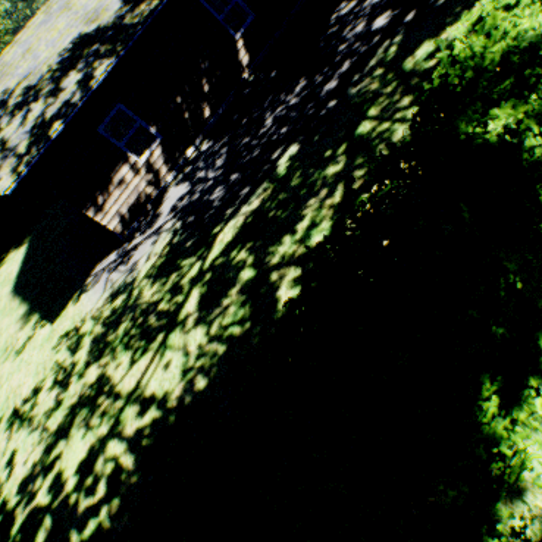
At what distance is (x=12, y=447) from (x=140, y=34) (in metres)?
11.2

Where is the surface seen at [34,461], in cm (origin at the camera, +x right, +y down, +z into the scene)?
(-503, 394, 1103)

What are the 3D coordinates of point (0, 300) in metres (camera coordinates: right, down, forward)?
(-12.21, 1.11, 22.25)

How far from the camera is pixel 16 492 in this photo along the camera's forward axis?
10853 mm

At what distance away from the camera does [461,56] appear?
3.98 m

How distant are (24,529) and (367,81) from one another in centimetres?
1093

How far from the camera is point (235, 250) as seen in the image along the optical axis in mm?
9568

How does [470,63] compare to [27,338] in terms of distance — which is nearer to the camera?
[470,63]

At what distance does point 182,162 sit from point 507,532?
12678 millimetres

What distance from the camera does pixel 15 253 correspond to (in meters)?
26.2

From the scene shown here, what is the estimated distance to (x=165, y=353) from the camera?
31.1 ft

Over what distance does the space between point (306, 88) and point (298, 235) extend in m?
4.92

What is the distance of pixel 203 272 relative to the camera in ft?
33.0

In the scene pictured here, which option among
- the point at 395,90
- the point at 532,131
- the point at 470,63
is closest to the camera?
the point at 532,131

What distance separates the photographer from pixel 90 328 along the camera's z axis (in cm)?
1284

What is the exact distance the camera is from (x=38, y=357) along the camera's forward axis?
47.3ft

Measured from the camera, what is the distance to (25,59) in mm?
14297

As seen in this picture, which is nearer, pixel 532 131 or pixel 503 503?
pixel 532 131

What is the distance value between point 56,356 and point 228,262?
678 centimetres

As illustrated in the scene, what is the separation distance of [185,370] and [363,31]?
861 cm

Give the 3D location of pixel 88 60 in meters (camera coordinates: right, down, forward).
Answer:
(-4.90, -5.71, 12.10)

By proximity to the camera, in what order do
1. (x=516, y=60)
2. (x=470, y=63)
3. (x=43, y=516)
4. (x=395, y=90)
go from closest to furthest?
(x=516, y=60), (x=470, y=63), (x=395, y=90), (x=43, y=516)

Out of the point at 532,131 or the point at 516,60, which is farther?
the point at 516,60
